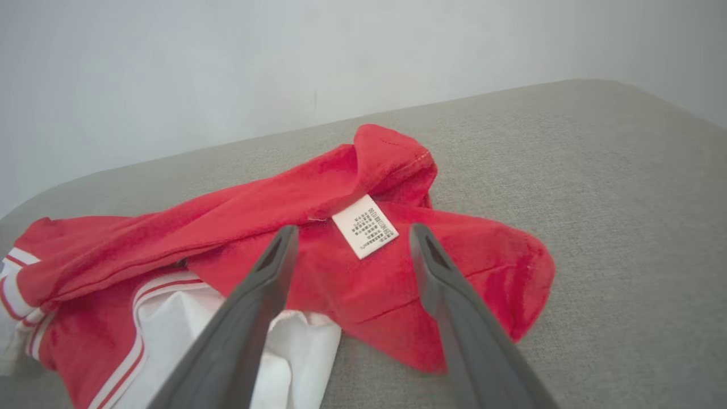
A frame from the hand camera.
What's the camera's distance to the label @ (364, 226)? Roughly 16.6 centimetres from the viewpoint.
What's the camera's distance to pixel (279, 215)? Roughly 17.2 centimetres from the viewpoint.
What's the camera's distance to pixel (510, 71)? Roughly 51.4 centimetres from the viewpoint.
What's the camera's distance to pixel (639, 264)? Roughly 15.9 centimetres from the viewpoint.
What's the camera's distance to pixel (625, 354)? Roughly 13.1 centimetres from the viewpoint.
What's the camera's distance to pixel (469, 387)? Roughly 6.0 centimetres from the viewpoint.
